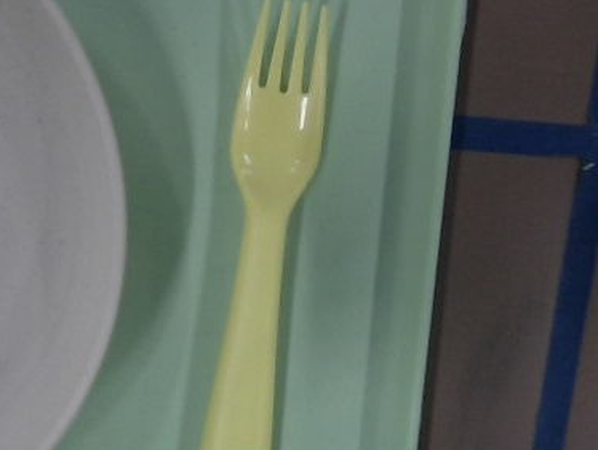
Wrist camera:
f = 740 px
what's the real distance the spot at pixel [374, 354] to the spot at pixel [326, 188] -> 0.051 m
At what distance from the camera does the spot at pixel [374, 354] appear? -> 0.220 m
depth from camera for the spot at pixel [23, 309] -> 0.213 m
